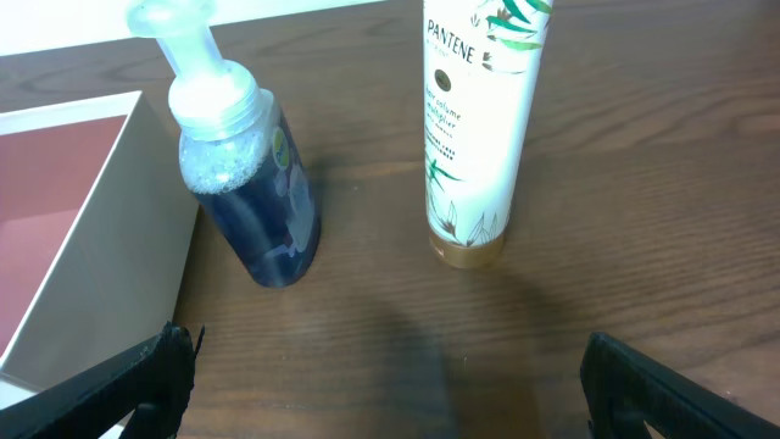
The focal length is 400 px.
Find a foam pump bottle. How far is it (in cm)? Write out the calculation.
Position in the image: (239, 159)
Endpoints: (179, 155), (283, 116)
Size in the image = √((283 - 179)² + (155 - 116)²) = 111 px
Real size ≈ 5.6 cm
Depth = focal length · real size / size in the image = 400 · 5.6 / 111 = 20.2 cm
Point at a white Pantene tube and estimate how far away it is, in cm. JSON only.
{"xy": [483, 37], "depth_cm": 13.8}
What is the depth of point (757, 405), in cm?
18.4
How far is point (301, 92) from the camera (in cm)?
40.8
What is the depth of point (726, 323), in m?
0.210
